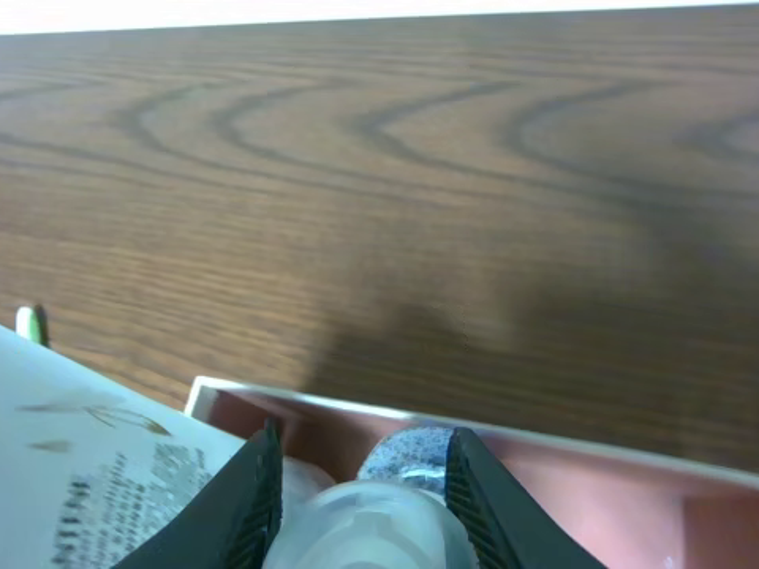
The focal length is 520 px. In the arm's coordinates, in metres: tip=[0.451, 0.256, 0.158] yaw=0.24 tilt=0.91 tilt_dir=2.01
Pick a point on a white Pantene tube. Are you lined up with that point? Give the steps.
White Pantene tube: pixel (32, 467)
Where the gripper would land if it went straight down: (362, 470)
Gap right in the image ≈ -0.055 m
Gap up in the image ≈ -0.001 m
Image right, in the arm's axes = (cos(yaw), sin(yaw)) = (cos(0.24), sin(0.24)) = (0.971, 0.238)
Image up, in the arm's axes = (-sin(yaw), cos(yaw)) = (-0.238, 0.971)
Move = gap right · image right + gap up · image up = -0.055 · (0.971, 0.238) + (-0.001) · (-0.238, 0.971) = (-0.053, -0.014) m
New position = tip + move = (0.451, 0.256) + (-0.053, -0.014) = (0.398, 0.242) m
Length of the move = √((-0.053)² + (-0.014)²) = 0.055 m
Lined up (within 0.02 m)? 0.055 ≥ 0.02, so no
